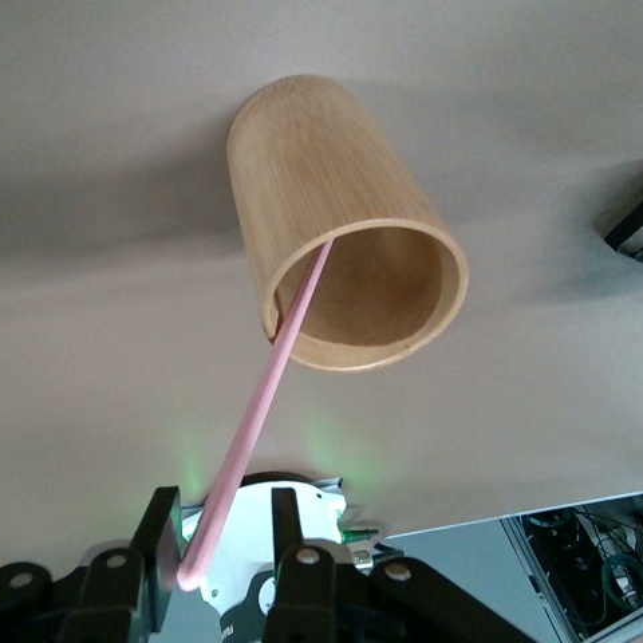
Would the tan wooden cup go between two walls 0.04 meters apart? No.
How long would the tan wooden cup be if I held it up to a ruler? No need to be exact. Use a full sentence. The overall length of the tan wooden cup works out to 0.14 meters.
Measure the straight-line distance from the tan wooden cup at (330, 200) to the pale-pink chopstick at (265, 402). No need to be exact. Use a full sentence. A string stretched from the tan wooden cup to the pale-pink chopstick would measure 0.07 meters.
